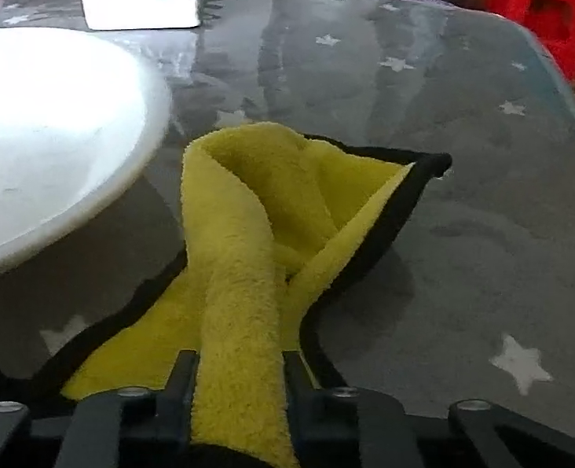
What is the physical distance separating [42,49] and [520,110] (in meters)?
0.311

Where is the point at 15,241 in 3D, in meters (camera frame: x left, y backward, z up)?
(0.086, -0.172, -0.003)

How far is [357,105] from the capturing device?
356 millimetres

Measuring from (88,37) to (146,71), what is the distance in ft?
0.195

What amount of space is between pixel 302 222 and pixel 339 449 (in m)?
0.108

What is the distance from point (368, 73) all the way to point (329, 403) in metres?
0.331

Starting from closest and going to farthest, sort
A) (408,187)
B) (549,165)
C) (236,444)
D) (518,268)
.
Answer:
1. (236,444)
2. (408,187)
3. (518,268)
4. (549,165)

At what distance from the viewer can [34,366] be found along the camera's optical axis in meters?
0.187

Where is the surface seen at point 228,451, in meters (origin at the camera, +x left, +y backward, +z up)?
(0.010, -0.099, -0.039)

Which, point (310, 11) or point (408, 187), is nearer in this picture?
point (408, 187)

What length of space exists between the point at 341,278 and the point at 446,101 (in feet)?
0.781

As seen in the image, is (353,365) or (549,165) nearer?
(353,365)

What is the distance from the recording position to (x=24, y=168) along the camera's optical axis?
268mm

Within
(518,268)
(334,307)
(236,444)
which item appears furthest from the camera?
(518,268)

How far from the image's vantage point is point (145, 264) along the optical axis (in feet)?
0.763

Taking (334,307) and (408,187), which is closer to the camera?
(408,187)

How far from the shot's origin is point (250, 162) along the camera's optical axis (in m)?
0.194

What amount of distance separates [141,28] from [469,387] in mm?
368

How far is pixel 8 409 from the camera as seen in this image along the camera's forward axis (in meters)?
0.087

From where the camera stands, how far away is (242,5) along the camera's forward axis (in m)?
0.493

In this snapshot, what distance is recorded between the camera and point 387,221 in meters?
0.188

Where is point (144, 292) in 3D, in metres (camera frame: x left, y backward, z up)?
(0.053, -0.216, -0.022)

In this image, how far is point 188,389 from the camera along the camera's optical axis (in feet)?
0.356
